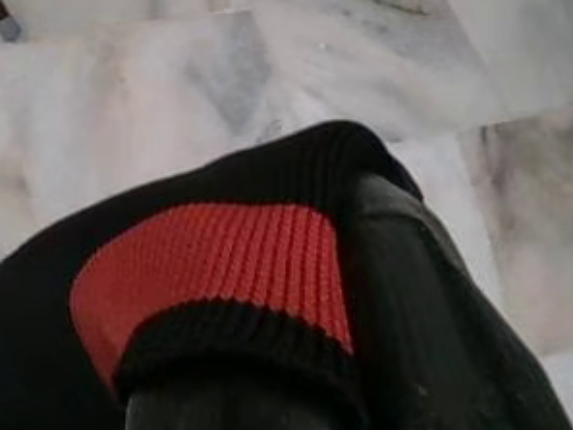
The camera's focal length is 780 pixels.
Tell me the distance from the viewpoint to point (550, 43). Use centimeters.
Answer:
111.2cm
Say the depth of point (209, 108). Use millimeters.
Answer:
936mm
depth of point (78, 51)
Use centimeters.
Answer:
91.9cm
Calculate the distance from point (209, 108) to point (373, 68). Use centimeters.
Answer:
23.1cm
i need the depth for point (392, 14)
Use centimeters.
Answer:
106.0cm
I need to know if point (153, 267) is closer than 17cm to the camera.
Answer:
yep
